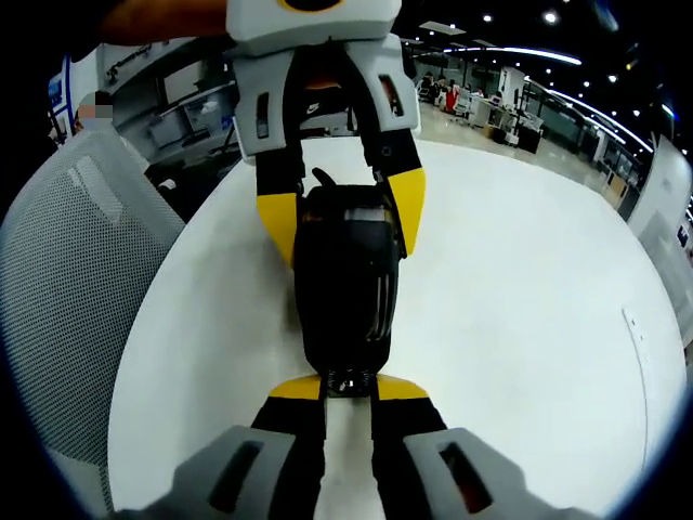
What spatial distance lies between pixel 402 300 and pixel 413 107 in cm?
12.6

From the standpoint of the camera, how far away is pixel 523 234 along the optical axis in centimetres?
21.7

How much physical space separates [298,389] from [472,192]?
31.2cm

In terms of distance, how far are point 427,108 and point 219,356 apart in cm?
594.2

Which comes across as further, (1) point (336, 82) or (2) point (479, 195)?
(2) point (479, 195)

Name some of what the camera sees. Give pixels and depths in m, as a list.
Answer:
- case [343, 282]: 0.087 m
- small blade hook [347, 381]: 0.103 m

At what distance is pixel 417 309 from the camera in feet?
0.511

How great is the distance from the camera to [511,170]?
35.9 cm

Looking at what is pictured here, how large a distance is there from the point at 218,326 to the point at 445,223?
0.752 ft

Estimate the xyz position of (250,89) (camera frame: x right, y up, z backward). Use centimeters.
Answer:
(-5.2, 9.3, -8.4)

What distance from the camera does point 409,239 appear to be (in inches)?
4.84

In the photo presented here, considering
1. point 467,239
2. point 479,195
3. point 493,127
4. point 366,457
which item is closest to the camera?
point 366,457

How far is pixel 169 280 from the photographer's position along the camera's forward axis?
0.172 metres

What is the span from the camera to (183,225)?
23.2 cm

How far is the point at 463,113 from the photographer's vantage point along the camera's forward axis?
11.937 ft

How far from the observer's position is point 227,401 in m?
0.109

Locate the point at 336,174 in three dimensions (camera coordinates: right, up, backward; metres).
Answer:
(-0.019, 0.126, -0.293)

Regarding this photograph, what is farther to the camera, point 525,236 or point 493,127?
point 493,127
